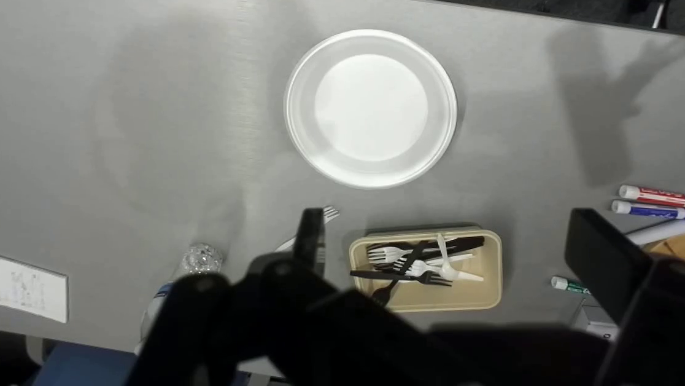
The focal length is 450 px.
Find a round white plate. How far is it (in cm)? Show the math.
Location: (369, 104)
Edges: (300, 60), (439, 157)
Size in the image = √((439 − 300)² + (157 − 60)²) = 169 px
Real size ≈ 22.7 cm
Distance = focal length × real size ÷ size in the image = 450 × 22.7 ÷ 169 = 60.4 cm
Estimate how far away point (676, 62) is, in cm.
55.0
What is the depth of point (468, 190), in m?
0.66
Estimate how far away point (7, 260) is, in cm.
82.9
